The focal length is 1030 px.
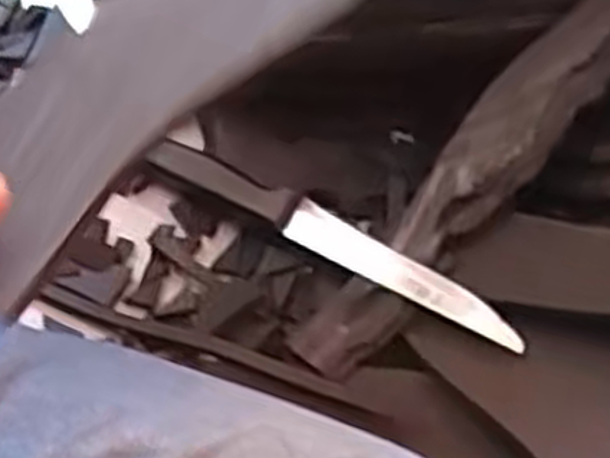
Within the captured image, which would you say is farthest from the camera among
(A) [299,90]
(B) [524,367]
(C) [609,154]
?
(A) [299,90]

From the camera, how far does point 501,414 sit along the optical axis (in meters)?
0.52

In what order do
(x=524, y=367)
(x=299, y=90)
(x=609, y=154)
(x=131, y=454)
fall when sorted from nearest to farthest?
(x=131, y=454) < (x=524, y=367) < (x=609, y=154) < (x=299, y=90)

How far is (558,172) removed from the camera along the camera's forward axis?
580 mm

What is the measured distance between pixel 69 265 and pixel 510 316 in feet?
0.79

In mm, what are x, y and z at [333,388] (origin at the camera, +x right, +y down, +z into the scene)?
(14, 82, 537)

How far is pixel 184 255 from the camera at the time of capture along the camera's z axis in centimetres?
58.4

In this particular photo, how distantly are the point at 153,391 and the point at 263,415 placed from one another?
0.05 meters

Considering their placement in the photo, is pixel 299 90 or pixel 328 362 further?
pixel 299 90

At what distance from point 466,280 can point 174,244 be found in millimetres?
165

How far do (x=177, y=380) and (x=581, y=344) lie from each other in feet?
0.70

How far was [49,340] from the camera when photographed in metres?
0.45

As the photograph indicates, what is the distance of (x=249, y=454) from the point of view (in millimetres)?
414

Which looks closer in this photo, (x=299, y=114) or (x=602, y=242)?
(x=602, y=242)

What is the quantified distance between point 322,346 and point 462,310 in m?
0.07

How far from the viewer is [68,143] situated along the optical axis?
0.32m

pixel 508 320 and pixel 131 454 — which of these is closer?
pixel 131 454

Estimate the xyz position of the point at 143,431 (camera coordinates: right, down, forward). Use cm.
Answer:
(-6.6, 8.2, 41.4)

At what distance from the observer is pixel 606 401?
1.694 feet

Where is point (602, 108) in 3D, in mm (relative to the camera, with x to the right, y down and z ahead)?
(164, -67, 588)

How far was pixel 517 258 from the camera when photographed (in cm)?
54.3

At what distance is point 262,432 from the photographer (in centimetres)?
42.4

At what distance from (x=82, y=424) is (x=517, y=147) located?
0.27 meters
